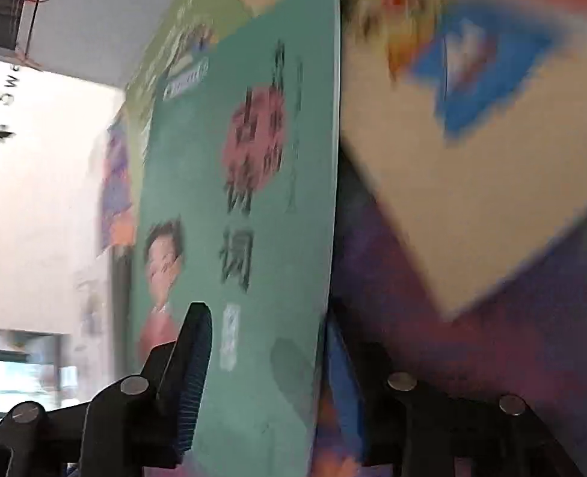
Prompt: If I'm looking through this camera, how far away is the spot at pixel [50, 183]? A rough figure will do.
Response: About 136 cm.

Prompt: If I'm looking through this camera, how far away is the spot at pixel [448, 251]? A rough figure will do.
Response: About 9 cm.

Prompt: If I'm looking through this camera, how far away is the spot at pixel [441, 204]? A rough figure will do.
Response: About 9 cm.

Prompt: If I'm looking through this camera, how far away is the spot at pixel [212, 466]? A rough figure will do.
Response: About 15 cm.

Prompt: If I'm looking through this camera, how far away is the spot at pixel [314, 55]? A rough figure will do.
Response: About 13 cm.

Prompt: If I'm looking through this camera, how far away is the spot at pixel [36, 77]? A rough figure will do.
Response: About 135 cm.

